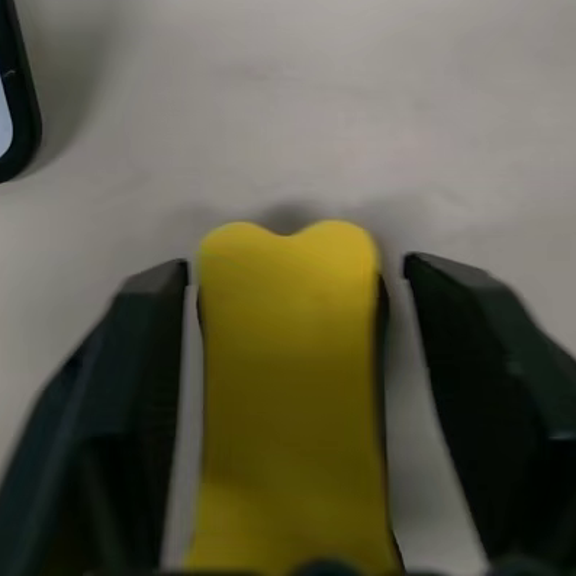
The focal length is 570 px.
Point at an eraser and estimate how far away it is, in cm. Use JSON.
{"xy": [288, 375], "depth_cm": 9.2}
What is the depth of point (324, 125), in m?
0.116
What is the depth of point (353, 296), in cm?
9.4
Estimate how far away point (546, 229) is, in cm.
11.0
